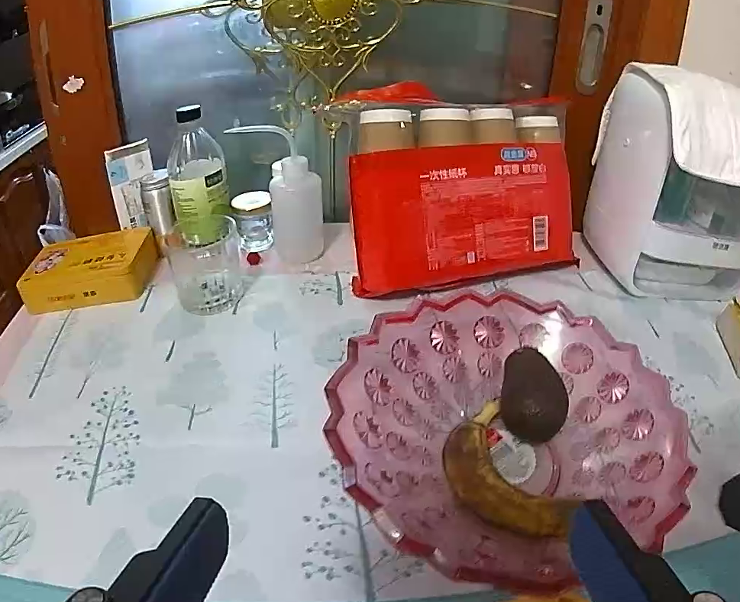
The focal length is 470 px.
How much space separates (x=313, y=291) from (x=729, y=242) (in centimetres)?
52.8

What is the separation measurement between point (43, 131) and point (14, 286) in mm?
615

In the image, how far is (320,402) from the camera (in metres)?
0.400

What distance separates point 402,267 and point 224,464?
266mm

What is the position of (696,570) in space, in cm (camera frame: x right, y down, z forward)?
(25.8, 20.0, 25.6)

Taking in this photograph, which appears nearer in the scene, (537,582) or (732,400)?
(537,582)

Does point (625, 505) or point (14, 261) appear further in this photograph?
point (14, 261)

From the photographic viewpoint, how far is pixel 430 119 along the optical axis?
48.0 cm

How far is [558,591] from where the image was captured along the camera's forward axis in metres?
0.202

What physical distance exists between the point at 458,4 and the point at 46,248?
25.41 inches

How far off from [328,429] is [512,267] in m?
0.334

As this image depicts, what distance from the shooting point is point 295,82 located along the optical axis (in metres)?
0.591

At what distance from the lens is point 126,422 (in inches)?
14.80

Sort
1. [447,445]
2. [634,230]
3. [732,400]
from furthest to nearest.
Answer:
1. [634,230]
2. [732,400]
3. [447,445]

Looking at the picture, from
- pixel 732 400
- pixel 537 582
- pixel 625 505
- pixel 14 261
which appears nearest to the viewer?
pixel 537 582

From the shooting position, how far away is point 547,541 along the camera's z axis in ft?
0.848

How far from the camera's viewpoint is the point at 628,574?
6.9cm

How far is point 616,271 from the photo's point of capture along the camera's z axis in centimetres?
54.8

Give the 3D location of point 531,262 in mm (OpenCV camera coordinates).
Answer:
(193, -50, 542)

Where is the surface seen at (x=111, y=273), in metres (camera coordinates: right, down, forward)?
(-0.307, -0.044, 0.502)

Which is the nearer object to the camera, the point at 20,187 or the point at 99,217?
the point at 99,217

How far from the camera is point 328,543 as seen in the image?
0.295 metres

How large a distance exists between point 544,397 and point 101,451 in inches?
14.90
